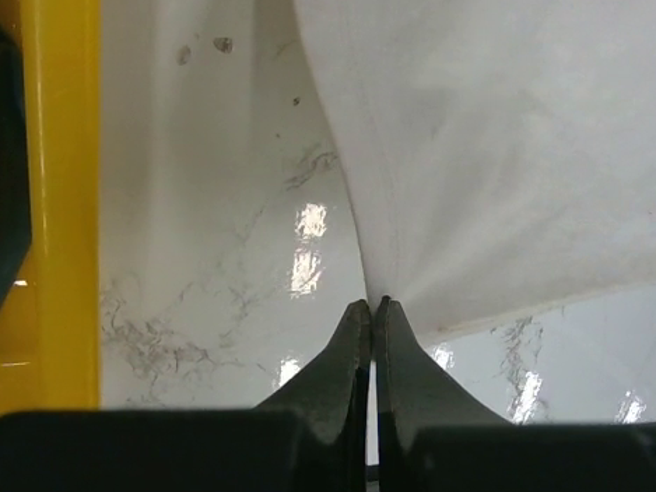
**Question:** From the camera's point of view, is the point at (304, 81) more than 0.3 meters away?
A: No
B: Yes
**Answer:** A

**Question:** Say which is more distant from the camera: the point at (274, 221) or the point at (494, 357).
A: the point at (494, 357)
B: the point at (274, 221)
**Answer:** A

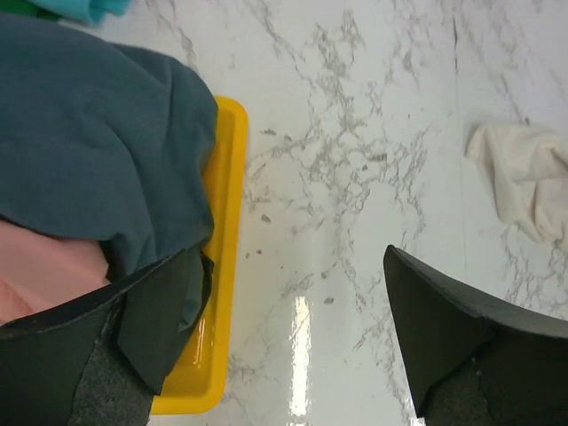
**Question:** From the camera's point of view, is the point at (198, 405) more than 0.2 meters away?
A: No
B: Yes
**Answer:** B

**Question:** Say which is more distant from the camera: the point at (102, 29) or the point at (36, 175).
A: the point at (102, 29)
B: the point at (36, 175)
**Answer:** A

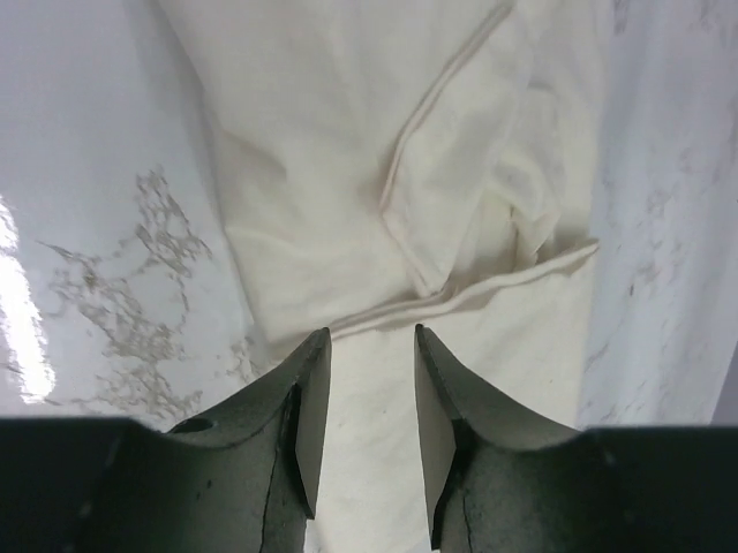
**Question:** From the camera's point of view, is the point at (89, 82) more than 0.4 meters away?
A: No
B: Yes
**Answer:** A

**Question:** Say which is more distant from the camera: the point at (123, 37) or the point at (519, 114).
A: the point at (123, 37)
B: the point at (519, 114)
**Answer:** B

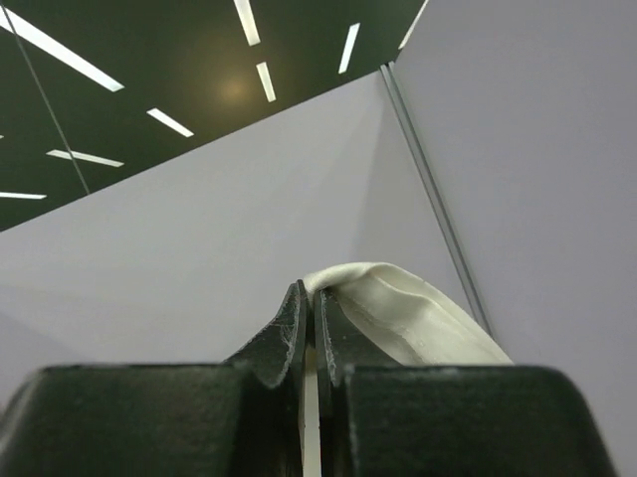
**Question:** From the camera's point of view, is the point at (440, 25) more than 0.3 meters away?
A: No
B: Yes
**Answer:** B

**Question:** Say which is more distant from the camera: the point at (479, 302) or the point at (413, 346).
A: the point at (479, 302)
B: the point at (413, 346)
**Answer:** A

